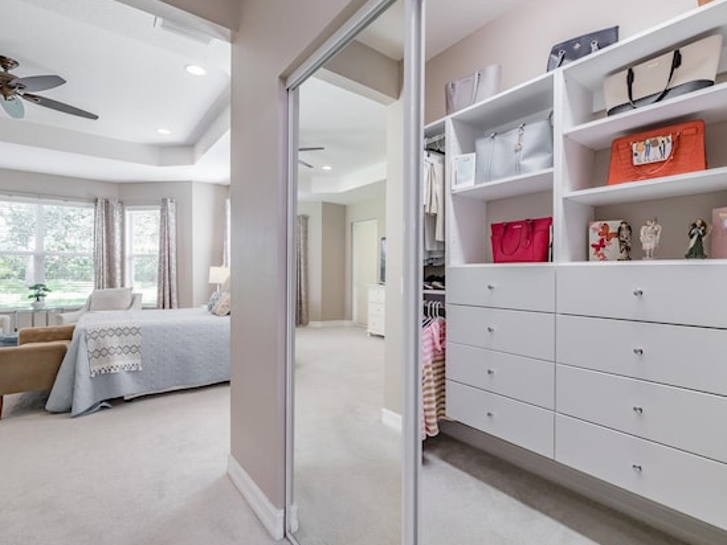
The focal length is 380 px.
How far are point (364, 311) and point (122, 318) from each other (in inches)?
128

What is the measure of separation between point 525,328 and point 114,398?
335 centimetres

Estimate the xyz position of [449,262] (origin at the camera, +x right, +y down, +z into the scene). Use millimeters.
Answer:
(414, -47, 1779)

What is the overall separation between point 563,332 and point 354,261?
93cm

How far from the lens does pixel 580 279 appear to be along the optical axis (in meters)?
1.49

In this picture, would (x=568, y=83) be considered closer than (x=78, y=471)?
Yes

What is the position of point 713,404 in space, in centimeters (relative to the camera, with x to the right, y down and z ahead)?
(111, 42, 115)

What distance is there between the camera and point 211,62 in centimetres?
277

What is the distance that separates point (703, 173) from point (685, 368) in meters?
0.65

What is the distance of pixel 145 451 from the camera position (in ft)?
7.69

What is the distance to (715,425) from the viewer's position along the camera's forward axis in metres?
1.14

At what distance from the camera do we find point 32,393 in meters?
3.36

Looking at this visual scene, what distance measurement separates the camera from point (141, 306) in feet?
18.5

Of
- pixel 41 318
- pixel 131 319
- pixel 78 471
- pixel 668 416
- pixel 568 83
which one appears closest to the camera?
pixel 668 416

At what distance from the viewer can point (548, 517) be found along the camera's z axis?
1.49 metres

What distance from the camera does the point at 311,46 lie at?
1394 millimetres

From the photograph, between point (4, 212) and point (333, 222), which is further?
point (4, 212)

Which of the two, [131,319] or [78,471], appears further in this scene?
[131,319]

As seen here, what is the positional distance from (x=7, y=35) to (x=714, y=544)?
16.2 feet

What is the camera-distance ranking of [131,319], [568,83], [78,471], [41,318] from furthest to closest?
[41,318] → [131,319] → [78,471] → [568,83]

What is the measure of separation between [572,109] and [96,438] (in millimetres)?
3356

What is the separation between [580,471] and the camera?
1528 millimetres

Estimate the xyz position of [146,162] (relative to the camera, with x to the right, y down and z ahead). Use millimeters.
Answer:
(-2990, -1528, 5322)
